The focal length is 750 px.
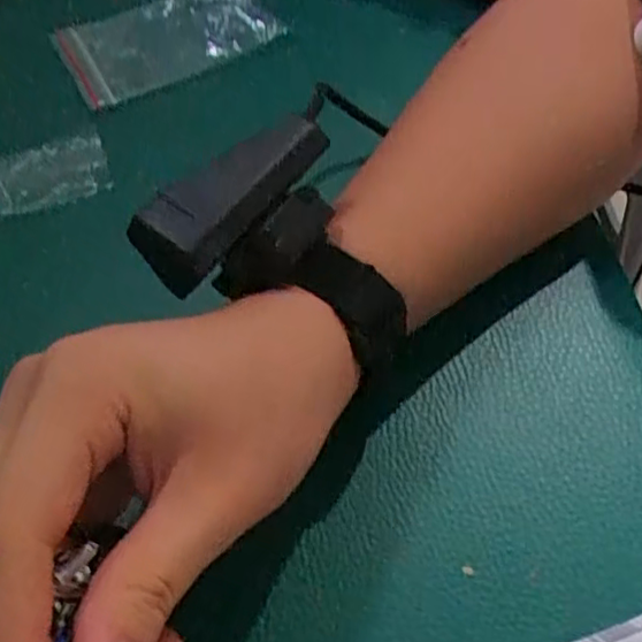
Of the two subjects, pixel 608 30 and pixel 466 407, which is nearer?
pixel 466 407

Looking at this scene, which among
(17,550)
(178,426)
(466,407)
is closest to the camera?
(17,550)

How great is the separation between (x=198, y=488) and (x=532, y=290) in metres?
0.19

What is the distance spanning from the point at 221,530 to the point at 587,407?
0.17 meters

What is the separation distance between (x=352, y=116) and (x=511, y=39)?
0.08 m

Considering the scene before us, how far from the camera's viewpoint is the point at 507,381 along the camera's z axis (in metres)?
0.30

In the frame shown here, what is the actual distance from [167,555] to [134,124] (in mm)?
262

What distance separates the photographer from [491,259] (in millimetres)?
459

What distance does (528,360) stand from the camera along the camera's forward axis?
0.31m

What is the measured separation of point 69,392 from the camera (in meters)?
0.19

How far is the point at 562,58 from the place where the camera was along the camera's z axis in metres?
0.35

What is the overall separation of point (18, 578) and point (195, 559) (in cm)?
4.5

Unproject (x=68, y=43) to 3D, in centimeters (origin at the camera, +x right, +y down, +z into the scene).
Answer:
(-14.6, -16.1, 43.1)

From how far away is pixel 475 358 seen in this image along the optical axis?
12.19 inches

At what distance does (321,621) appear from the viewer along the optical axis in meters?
0.26

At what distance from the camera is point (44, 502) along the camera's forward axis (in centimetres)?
17.3

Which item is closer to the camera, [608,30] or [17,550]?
[17,550]

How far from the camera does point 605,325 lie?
313 millimetres

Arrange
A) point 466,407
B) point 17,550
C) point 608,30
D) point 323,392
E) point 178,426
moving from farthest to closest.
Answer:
point 608,30, point 466,407, point 323,392, point 178,426, point 17,550

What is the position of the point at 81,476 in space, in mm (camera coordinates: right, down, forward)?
(-58, 37, 179)

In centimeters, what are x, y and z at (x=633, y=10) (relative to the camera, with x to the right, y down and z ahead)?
(13.9, -13.7, 33.0)

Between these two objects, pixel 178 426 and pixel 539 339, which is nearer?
pixel 178 426
